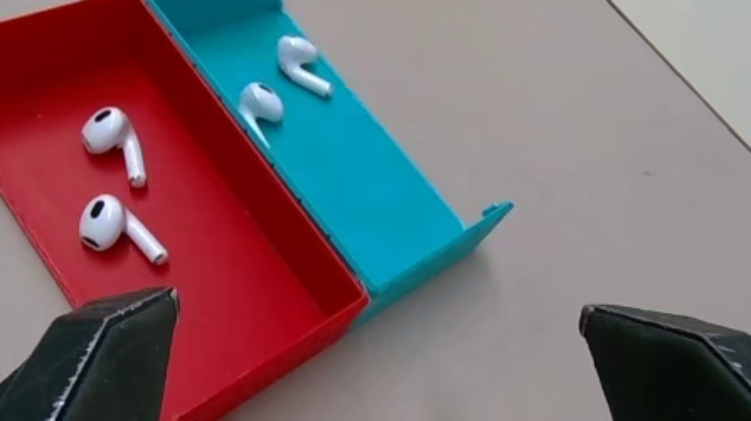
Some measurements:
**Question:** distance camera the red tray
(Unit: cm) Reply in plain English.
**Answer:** I'd say 23.6 cm.

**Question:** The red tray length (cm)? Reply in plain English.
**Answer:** Approximately 15.1 cm.

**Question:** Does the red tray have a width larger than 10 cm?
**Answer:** No.

